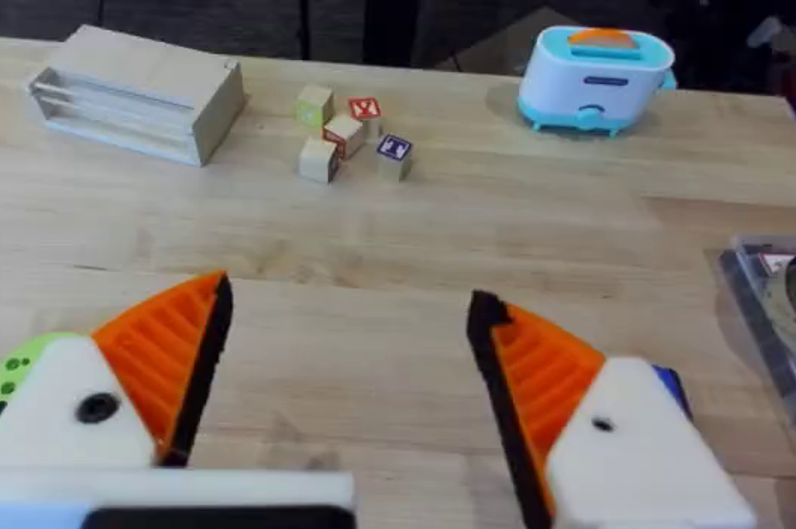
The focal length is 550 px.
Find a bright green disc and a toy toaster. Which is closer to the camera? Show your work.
Bright green disc: pixel (12, 370), depth ≈ 41.6 cm
Toy toaster: pixel (598, 69), depth ≈ 53.4 cm
Compare the depths: 41.6 < 53.4
Closer: bright green disc
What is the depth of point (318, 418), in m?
0.42
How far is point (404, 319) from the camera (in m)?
0.47
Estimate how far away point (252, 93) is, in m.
0.63
